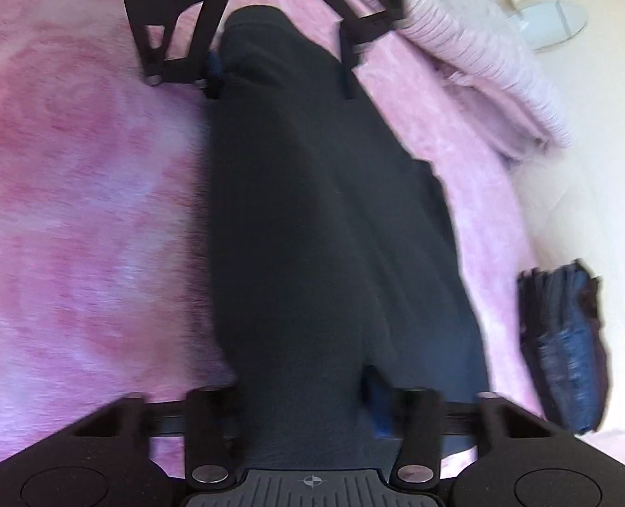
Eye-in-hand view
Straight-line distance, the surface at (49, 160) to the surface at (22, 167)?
1.3cm
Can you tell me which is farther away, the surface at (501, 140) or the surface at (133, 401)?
the surface at (501, 140)
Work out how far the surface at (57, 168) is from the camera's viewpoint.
12.2cm
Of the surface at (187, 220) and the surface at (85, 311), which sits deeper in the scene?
the surface at (187, 220)
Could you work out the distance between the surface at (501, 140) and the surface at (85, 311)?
110.4cm
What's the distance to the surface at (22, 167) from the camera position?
10.9cm
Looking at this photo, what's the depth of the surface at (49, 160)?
12.0cm
